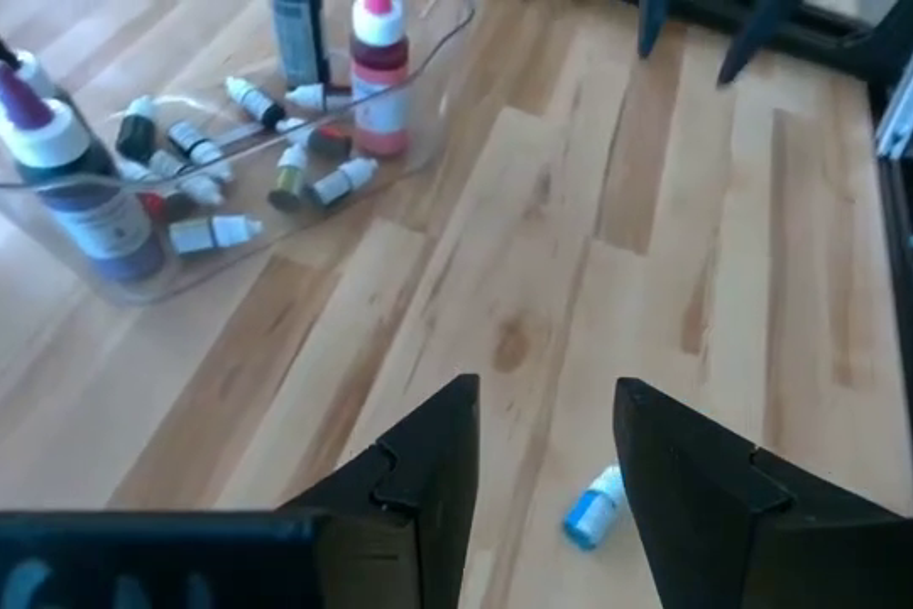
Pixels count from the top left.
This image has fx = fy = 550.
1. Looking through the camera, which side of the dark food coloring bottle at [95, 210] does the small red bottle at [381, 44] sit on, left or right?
Right.
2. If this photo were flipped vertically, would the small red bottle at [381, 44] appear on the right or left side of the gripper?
Left.
